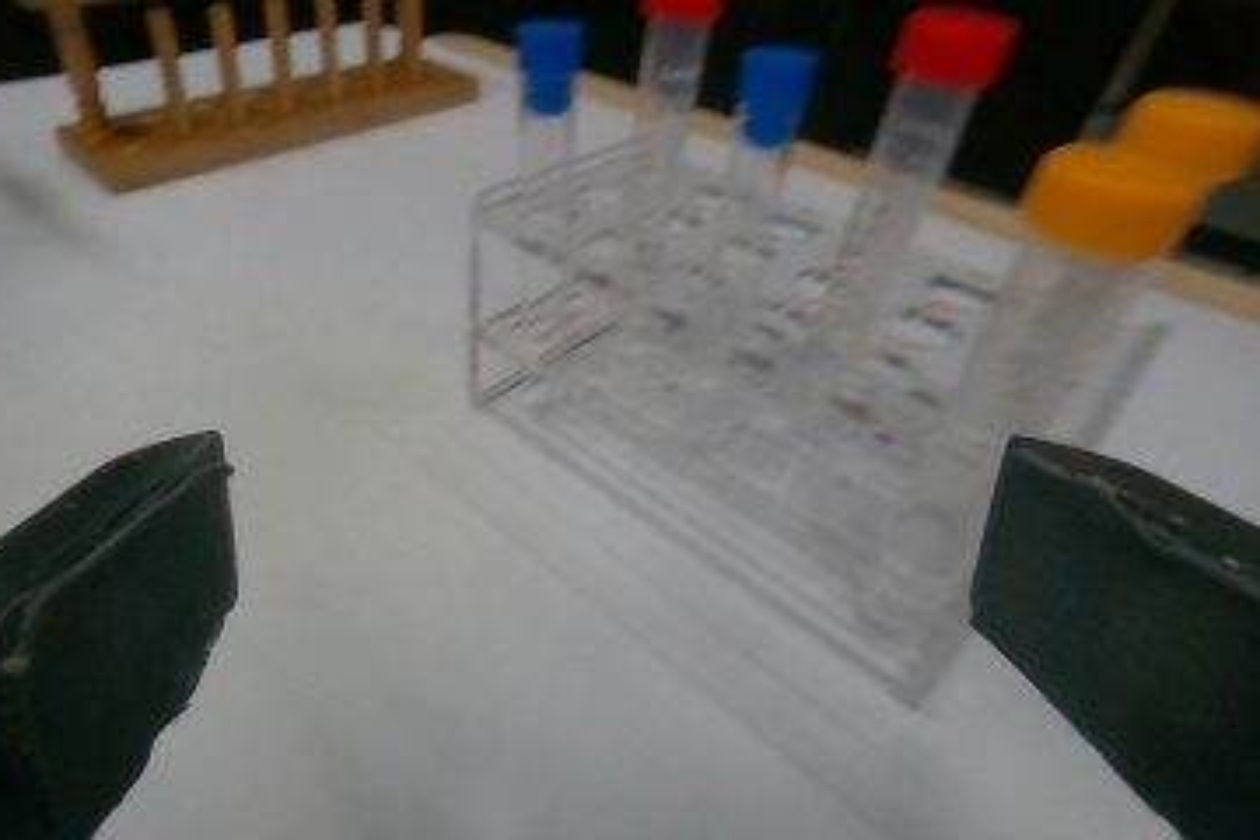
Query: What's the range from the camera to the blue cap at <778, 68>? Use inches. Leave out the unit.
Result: 6.7
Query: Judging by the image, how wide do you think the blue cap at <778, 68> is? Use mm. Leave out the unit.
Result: 15
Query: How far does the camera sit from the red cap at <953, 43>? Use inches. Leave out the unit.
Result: 6.3
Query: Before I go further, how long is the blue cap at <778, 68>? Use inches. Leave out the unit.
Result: 0.8
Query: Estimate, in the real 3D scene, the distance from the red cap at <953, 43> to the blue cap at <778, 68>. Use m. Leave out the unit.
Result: 0.035
